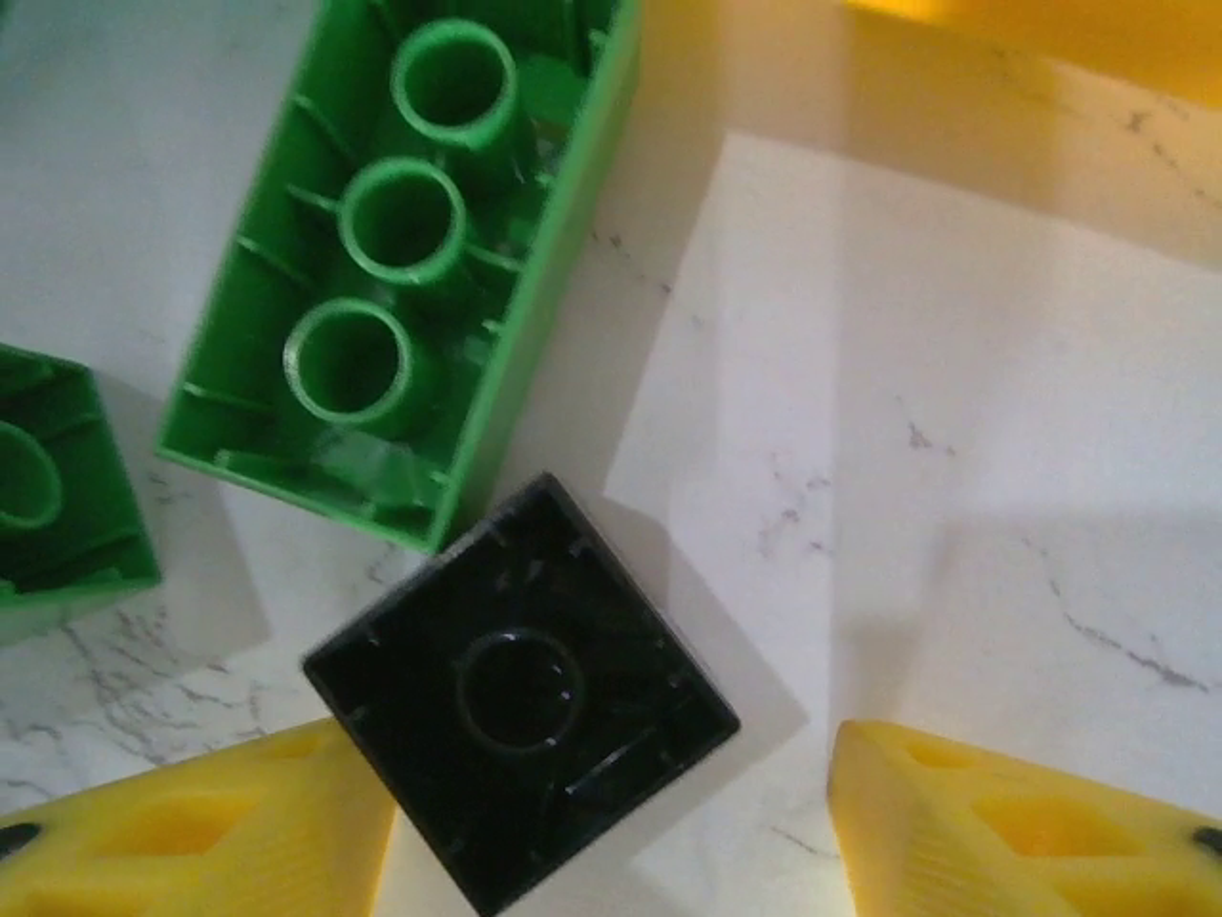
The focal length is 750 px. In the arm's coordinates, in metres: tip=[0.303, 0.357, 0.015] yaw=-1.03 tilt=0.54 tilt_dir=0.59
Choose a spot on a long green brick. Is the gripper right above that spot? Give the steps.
Long green brick: at (401, 249)
Spot straight below the gripper: (615, 754)
Error right in the image ≈ -0.025 m
Error up in the image ≈ 0.061 m
Image right, in the arm's axes = (cos(yaw), sin(yaw)) = (cos(-1.03), sin(-1.03)) = (0.515, -0.857)
Image up, in the arm's axes = (-sin(yaw), cos(yaw)) = (0.857, 0.515)
Move = error right * image right + error up * image up = -0.025 * (0.515, -0.857) + 0.061 * (0.857, 0.515) = (0.039, 0.053) m
New position = tip + move = (0.303, 0.357) + (0.039, 0.053) = (0.342, 0.410) m
Length of the move = sqrt(0.039^2 + 0.053^2) = 0.066 m
Lined up (within 0.02 m)? 0.066 >= 0.02, so no
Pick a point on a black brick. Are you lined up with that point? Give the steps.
Black brick: at (520, 717)
Spot straight below the gripper: (615, 754)
Error right in the image ≈ -0.009 m
Error up in the image ≈ 0.008 m
Image right, in the arm's axes = (cos(yaw), sin(yaw)) = (cos(-1.03), sin(-1.03)) = (0.515, -0.857)
Image up, in the arm's axes = (-sin(yaw), cos(yaw)) = (0.857, 0.515)
Move = error right * image right + error up * image up = -0.009 * (0.515, -0.857) + 0.008 * (0.857, 0.515) = (0.002, 0.012) m
New position = tip + move = (0.303, 0.357) + (0.002, 0.012) = (0.305, 0.369) m
Length of the move = sqrt(0.002^2 + 0.012^2) = 0.012 m
Lined up (within 0.02 m)? 0.012 < 0.02, so yes
